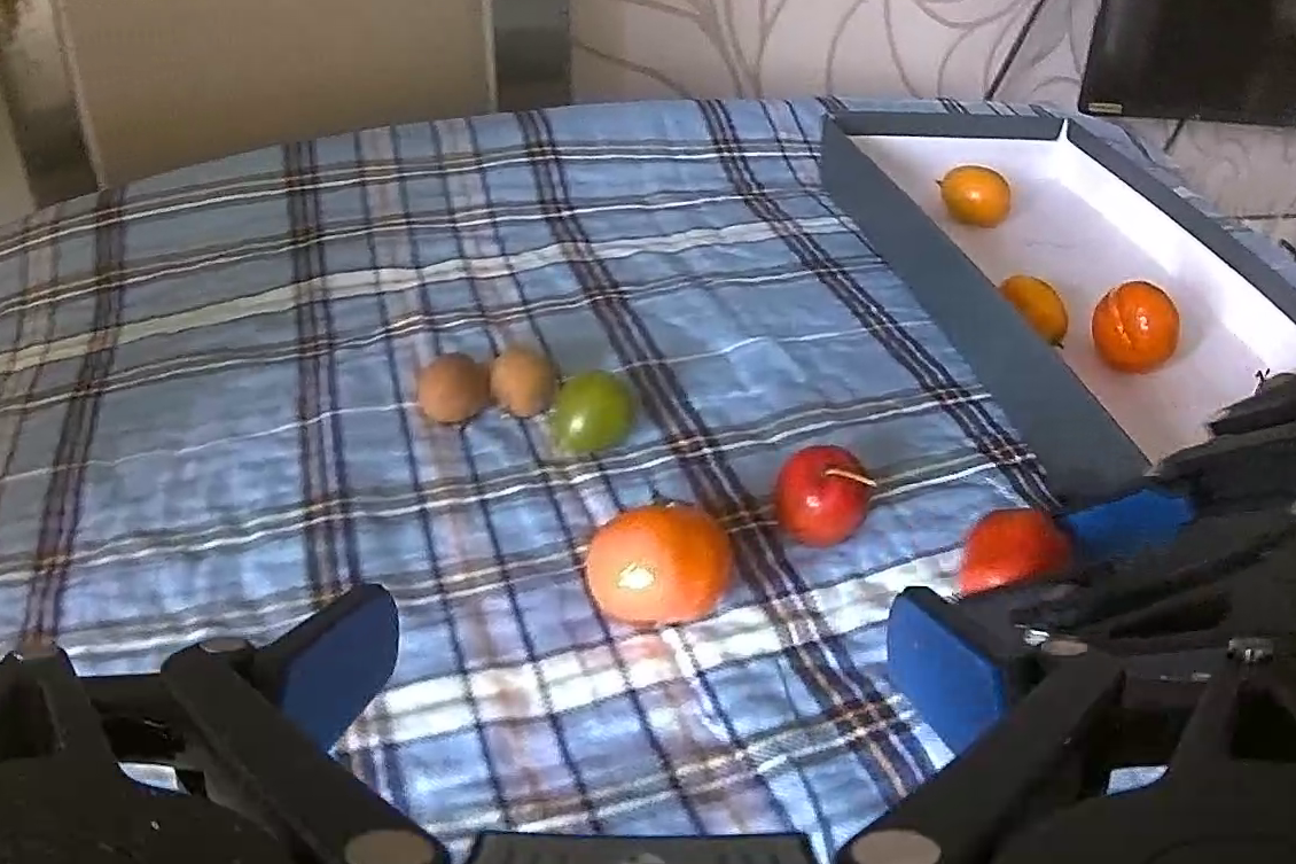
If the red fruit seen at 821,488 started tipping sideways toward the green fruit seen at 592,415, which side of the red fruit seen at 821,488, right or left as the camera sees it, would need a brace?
left
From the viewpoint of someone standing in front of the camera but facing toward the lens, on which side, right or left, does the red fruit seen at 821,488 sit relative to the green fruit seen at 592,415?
left
